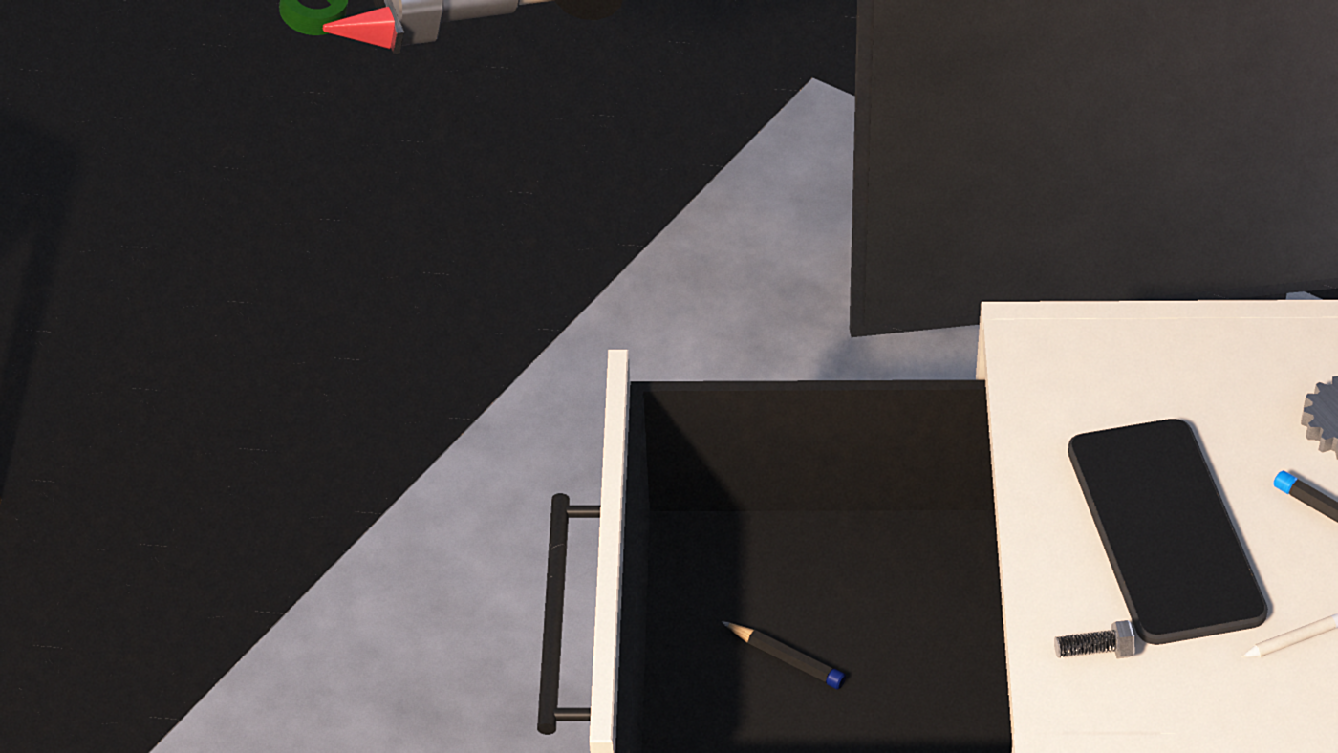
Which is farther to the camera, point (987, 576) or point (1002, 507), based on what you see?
point (987, 576)

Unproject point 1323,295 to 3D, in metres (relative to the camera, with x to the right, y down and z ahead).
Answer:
(0.696, -0.086, 3.000)

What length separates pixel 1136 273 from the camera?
1.947 metres

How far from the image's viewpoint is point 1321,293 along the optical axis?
9.850ft

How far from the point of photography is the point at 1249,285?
1968 mm

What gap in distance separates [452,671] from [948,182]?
472 millimetres

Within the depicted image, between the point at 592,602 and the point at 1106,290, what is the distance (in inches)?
16.44

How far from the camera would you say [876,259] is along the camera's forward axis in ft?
6.259

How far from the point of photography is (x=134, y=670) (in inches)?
106.78

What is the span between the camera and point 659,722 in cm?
167.1

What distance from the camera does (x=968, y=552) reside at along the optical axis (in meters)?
1.751

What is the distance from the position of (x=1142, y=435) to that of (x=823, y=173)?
27.31 inches

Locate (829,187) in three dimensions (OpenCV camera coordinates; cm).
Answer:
(12.7, -14.9, 223.3)

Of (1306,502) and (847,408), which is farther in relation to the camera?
(847,408)

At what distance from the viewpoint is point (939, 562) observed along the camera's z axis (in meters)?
1.747

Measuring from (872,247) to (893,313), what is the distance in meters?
0.069

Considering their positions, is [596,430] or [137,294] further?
[137,294]
